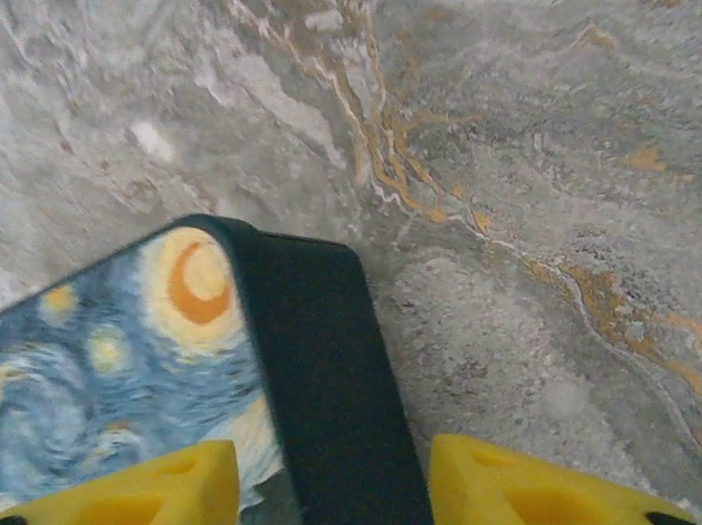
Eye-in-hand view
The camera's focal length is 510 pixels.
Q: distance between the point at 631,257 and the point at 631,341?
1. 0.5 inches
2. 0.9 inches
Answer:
2.
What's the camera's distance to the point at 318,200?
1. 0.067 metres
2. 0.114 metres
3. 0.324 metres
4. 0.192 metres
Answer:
4.
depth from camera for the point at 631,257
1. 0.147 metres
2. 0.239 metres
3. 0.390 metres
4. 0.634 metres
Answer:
1.
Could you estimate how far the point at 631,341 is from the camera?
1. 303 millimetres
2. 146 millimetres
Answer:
2.
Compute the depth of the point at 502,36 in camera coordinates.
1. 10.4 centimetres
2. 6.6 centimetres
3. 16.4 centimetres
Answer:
3.
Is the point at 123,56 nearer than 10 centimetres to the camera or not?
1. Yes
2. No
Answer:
2.
